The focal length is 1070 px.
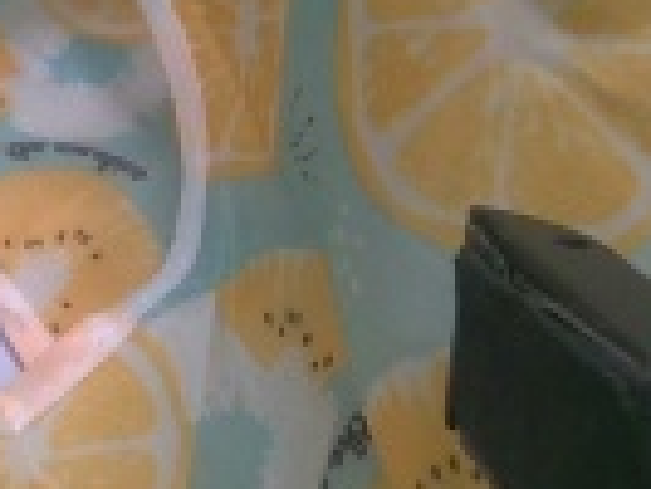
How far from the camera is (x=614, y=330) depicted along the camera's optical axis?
82mm

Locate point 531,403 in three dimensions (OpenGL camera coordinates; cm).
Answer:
(1.6, -1.3, -9.0)

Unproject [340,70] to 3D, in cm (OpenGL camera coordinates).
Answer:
(0.1, 2.5, -15.8)

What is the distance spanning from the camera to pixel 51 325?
0.194 m

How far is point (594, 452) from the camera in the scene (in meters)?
0.081

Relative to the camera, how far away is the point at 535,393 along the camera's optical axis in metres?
0.088

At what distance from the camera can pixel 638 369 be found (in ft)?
0.256

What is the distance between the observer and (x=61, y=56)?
0.218 m

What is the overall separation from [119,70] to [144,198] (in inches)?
1.14

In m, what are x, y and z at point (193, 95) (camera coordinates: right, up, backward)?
(-0.023, 0.026, -0.184)

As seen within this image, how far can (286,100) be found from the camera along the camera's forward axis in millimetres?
170

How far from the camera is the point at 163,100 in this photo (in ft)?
0.697

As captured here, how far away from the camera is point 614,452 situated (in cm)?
7.9
